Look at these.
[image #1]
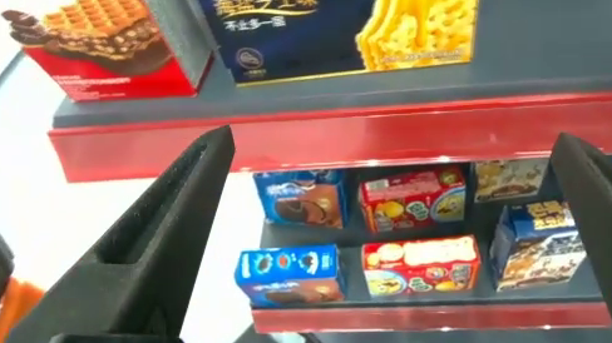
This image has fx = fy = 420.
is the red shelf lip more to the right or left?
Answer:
right
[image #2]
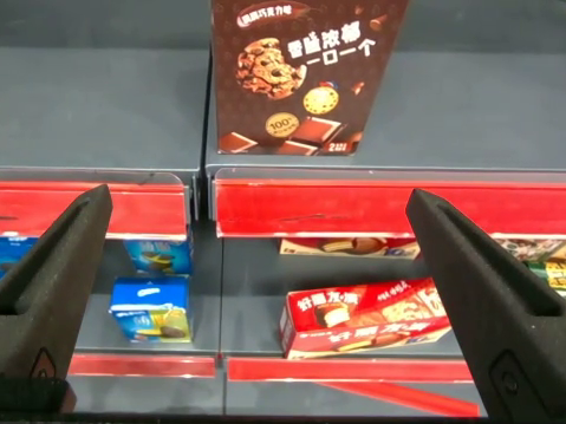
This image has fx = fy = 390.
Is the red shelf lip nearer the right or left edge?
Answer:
right
